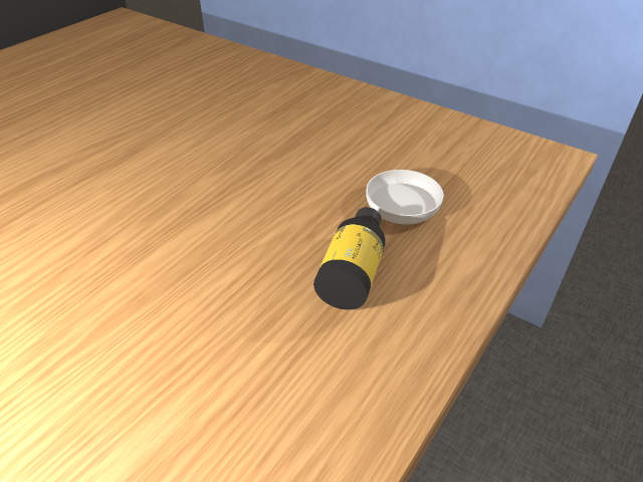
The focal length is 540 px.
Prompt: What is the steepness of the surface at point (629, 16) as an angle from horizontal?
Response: approx. 90°

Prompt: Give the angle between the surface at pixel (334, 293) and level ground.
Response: approx. 90°

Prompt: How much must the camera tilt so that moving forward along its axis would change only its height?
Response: approx. 48°

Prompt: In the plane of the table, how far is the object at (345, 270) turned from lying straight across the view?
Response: approx. 72°

